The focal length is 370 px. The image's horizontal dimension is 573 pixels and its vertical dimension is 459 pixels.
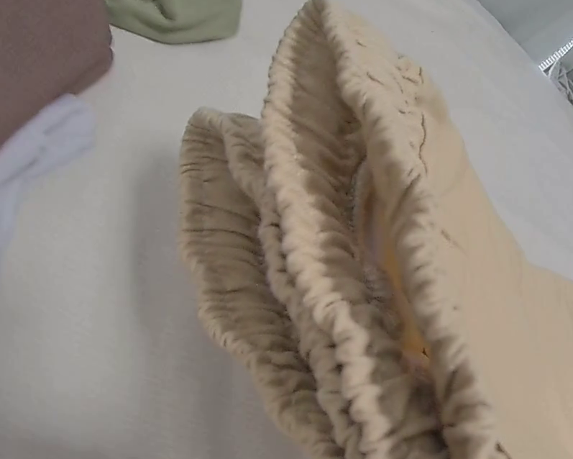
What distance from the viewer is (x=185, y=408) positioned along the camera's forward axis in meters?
0.116

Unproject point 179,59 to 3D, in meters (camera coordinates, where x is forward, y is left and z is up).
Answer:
(0.190, 0.058, 0.085)

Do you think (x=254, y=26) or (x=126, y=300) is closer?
(x=126, y=300)

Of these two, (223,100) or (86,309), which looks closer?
(86,309)

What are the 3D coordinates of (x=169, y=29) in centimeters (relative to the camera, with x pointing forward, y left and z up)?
(18.3, 6.3, 9.7)

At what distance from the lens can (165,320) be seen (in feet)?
0.423

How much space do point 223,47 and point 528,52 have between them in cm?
126.0

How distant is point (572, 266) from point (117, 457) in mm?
407

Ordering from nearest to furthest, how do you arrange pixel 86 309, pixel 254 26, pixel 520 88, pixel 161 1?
1. pixel 86 309
2. pixel 161 1
3. pixel 254 26
4. pixel 520 88

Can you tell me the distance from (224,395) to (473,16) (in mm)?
884

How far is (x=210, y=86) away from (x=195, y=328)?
0.120m

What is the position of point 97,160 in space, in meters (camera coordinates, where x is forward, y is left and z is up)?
(0.146, 0.073, 0.026)

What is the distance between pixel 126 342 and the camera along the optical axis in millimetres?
120

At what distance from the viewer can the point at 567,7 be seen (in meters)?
0.850

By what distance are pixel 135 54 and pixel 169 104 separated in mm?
35

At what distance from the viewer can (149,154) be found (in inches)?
6.19

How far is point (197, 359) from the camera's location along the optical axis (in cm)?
12.6

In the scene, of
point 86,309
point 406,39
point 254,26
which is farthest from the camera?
point 406,39

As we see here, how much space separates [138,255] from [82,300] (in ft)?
0.082

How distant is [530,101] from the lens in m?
0.576

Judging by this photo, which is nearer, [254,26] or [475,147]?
[254,26]

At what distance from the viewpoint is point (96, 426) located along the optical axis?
0.336 feet

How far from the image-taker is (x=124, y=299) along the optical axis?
12.6 cm
